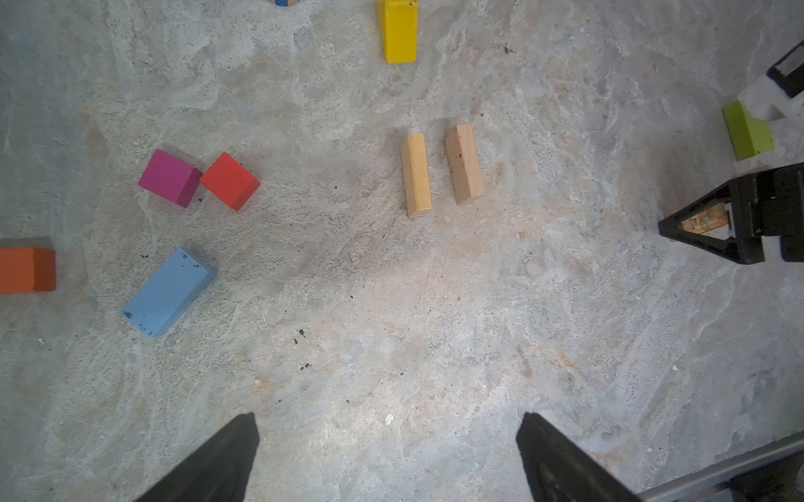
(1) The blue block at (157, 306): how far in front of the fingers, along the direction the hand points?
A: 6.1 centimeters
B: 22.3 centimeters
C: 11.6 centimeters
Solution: C
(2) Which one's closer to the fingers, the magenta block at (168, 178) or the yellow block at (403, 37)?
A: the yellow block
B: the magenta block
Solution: B
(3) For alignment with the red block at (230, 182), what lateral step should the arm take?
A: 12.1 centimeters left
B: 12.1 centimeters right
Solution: A
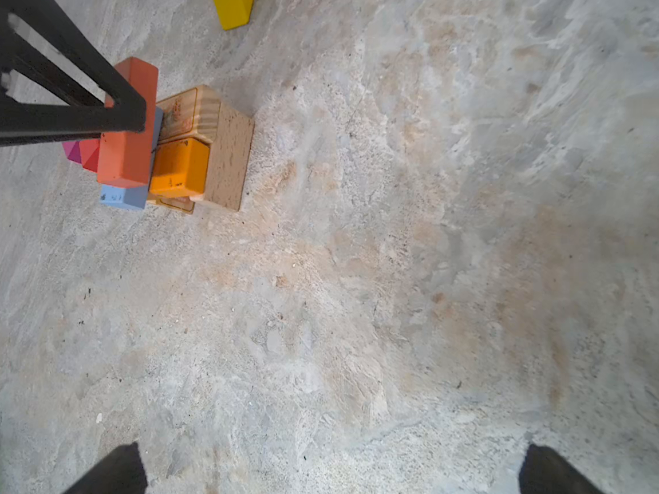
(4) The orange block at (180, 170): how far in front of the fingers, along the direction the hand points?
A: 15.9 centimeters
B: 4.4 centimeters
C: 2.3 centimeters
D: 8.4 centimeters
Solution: A
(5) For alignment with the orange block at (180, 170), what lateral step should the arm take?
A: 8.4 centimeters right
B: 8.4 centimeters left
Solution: B
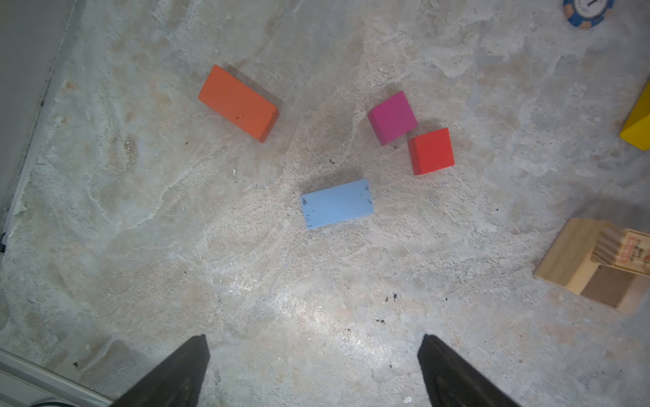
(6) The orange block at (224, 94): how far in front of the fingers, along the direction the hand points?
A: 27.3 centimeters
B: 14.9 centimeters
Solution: B
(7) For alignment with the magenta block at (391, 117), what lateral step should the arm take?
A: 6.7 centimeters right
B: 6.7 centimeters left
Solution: A
